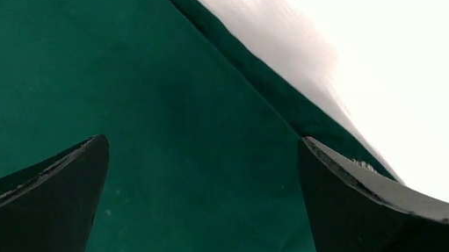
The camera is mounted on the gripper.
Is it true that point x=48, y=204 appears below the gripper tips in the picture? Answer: yes
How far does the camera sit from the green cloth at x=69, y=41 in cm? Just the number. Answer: 20.4
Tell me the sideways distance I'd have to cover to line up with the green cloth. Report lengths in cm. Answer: left by 8.2
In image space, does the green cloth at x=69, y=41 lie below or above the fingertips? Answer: above
